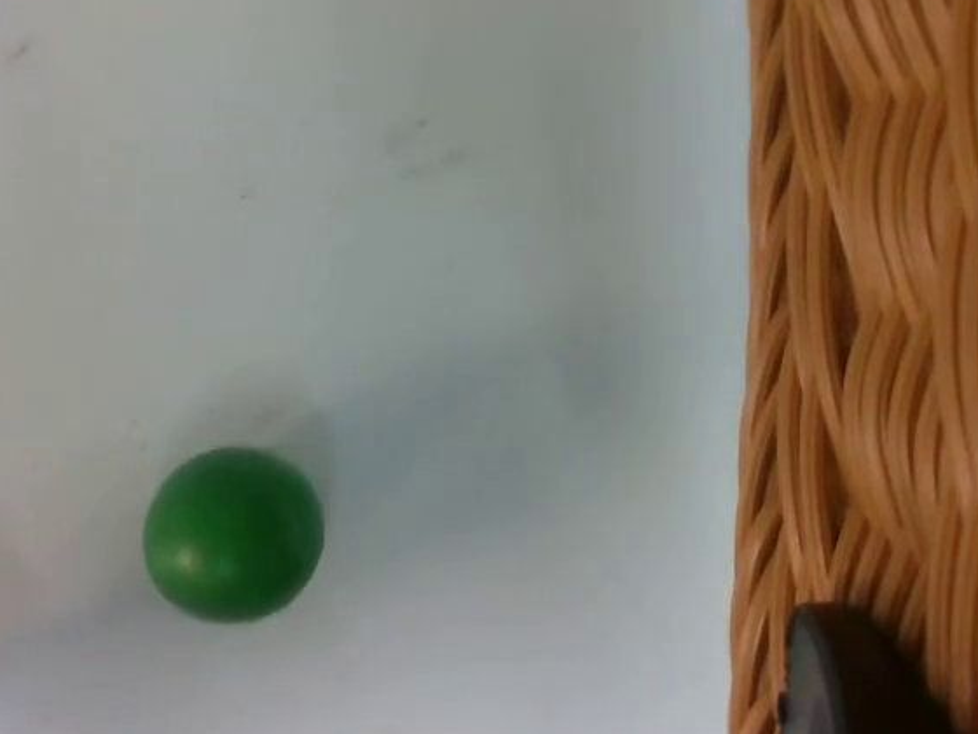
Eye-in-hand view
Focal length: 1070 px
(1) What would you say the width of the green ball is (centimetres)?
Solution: Around 4.4 cm
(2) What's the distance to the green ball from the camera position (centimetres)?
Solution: Around 25.1 cm
